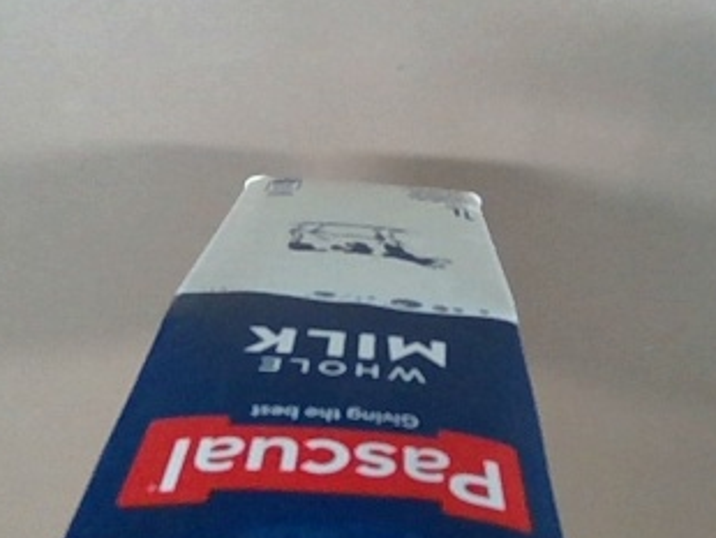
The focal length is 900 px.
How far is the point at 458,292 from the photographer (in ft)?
0.67

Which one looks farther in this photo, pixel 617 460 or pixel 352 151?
pixel 617 460

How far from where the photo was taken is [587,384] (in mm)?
412

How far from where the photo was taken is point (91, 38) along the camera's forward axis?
36.8cm

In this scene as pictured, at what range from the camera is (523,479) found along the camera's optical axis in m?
0.13

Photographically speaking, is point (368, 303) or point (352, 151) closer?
point (368, 303)

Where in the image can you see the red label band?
(326,474)

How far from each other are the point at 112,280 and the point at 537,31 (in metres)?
0.21

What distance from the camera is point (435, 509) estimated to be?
12.5 centimetres

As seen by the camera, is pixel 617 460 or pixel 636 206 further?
pixel 617 460

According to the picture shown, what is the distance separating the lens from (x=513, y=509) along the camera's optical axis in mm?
127

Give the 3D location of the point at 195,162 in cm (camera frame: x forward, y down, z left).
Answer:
(38.3, -4.5, 6.9)

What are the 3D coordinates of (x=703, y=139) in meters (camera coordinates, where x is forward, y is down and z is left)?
(0.374, -0.055, -0.146)

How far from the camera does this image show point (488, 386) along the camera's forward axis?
16.2 cm

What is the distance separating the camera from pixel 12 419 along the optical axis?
1.398 ft

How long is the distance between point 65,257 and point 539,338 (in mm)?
215

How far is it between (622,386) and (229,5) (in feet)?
0.80

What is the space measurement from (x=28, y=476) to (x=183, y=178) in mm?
171
